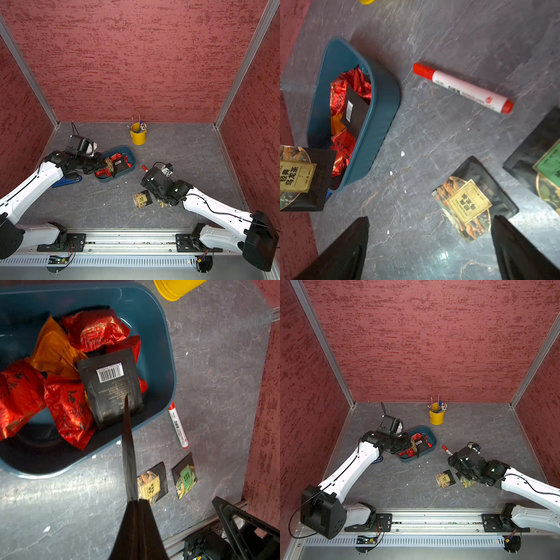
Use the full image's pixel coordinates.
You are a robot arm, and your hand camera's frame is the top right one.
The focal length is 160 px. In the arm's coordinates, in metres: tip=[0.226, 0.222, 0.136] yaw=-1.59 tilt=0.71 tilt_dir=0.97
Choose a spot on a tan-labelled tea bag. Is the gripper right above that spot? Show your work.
Tan-labelled tea bag: pixel (287, 177)
Going straight down, the gripper lands at: (487, 172)
Error right in the picture: about -0.205 m
Error up in the picture: about -0.008 m
Picture right, in the arm's axes = (cos(yaw), sin(yaw)) = (cos(-1.59), sin(-1.59)) = (-0.019, -1.000)
Picture up, in the arm's axes = (-sin(yaw), cos(yaw)) = (1.000, -0.019)
Move = error right * picture right + error up * picture up = -0.205 * (-0.019, -1.000) + (-0.008) * (1.000, -0.019) = (-0.004, 0.205) m
Goal = tip + move = (0.226, 0.222) + (-0.004, 0.205) = (0.222, 0.427) m
Distance to move = sqrt((-0.004)^2 + 0.205^2) = 0.205 m
Lined up (within 0.02 m)? 0.205 >= 0.02, so no
